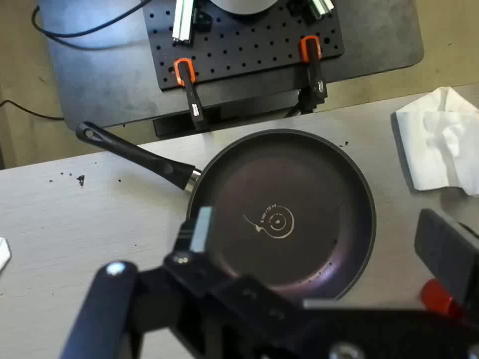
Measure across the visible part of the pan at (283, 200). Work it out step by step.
Actual span ≈ 51.6 cm
Edge pixels: (80, 124), (372, 246)
Apparent span = √((372 − 80)² + (246 − 124)²) = 316 px
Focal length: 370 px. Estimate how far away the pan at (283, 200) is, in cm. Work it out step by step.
Distance from the camera = focal length × actual span ÷ apparent span = 370 × 51.6 ÷ 316 = 60.4 cm
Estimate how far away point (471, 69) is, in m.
1.660
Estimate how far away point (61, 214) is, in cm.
64.7
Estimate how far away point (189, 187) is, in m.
0.617
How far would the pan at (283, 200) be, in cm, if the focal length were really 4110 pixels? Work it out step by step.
Distance from the camera = focal length × actual span ÷ apparent span = 4110 × 51.6 ÷ 316 = 671.1 cm
